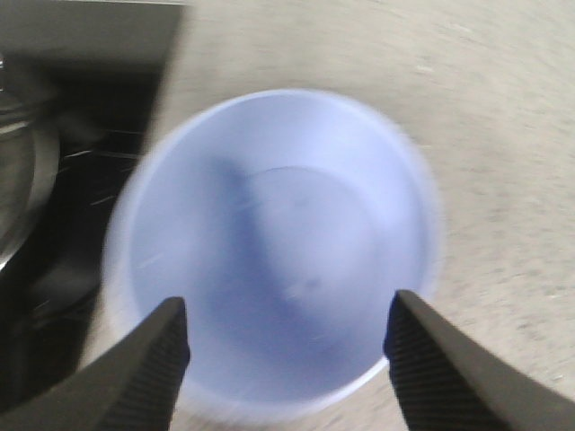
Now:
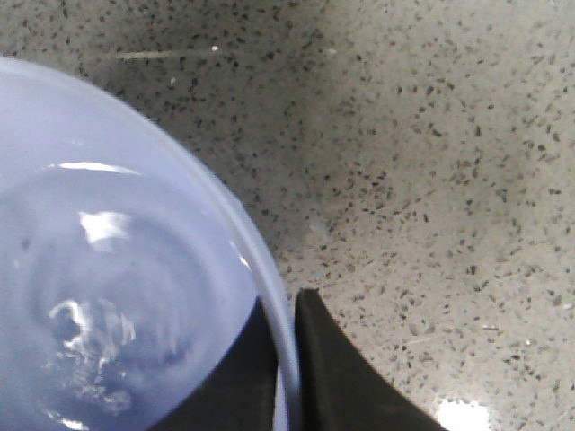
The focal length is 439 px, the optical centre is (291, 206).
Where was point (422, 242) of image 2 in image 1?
[466, 252]
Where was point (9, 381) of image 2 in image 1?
[214, 300]
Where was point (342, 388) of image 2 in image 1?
on the gripper
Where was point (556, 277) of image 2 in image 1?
[545, 278]
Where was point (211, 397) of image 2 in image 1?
on the gripper
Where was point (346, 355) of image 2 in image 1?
on the gripper
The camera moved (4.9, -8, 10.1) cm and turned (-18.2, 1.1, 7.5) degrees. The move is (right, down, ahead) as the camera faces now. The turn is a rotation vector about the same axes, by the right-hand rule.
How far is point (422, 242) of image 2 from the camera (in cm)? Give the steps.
Same point in image 1: (466, 252)
Lens distortion: small
Corrected for the turn = (466, 252) rotated by (18.2, -1.1, -7.5) degrees = (456, 88)
Disparity in y = 88 - 242 = -154 px
Pixels from centre = 88 - 206 = -118 px
Depth = (focal length * move down - pixels from centre * move ahead) / disparity = (439 * (-8) - (-118) * 10.1) / (-154) = (-3512 - (-1191.8)) / (-154) = -2320.2 / (-154) = 15.1 cm
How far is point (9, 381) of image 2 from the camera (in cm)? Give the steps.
Same point in image 1: (214, 300)
Lens distortion: small
Corrected for the turn = (214, 300) rotated by (18.2, -1.1, -7.5) degrees = (211, 169)
Disparity in y = 169 - 381 = -212 px
Pixels from centre = 169 - 206 = -37 px
Depth = (focal length * move down - pixels from centre * move ahead) / disparity = (439 * (-8) - (-37) * 10.1) / (-212) = (-3512 - (-373.7)) / (-212) = -3138.3 / (-212) = 14.8 cm
